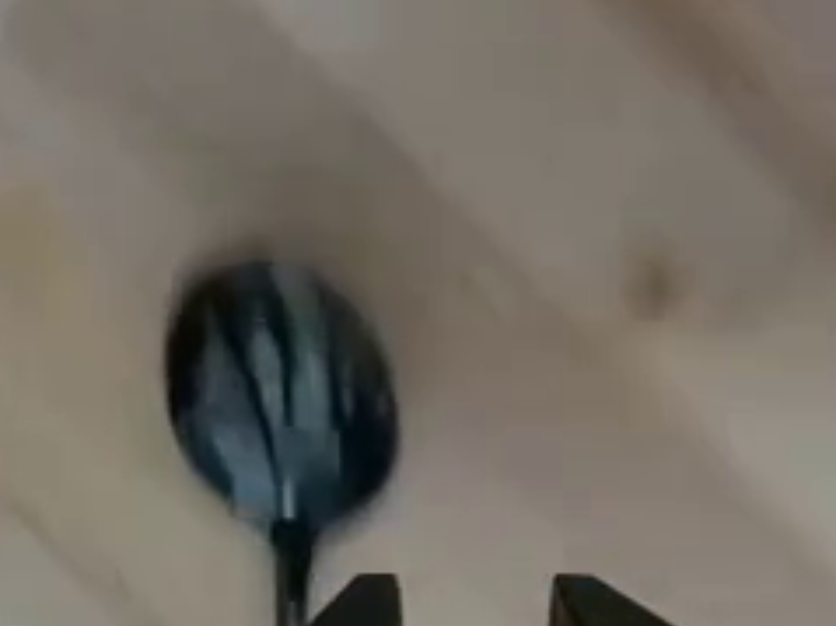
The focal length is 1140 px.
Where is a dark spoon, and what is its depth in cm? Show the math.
Position in the image: (281, 400)
Endpoints: (203, 477), (394, 382)
Span in pixels = √((394 - 203)² + (477 - 382)²) = 213 px
Physical span ≈ 3.2 cm
Depth = focal length · physical span / span in pixels = 1140 · 3.2 / 213 = 17.1 cm
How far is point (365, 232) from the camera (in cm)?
16.1
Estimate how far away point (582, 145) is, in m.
0.151
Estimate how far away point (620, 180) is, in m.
0.152
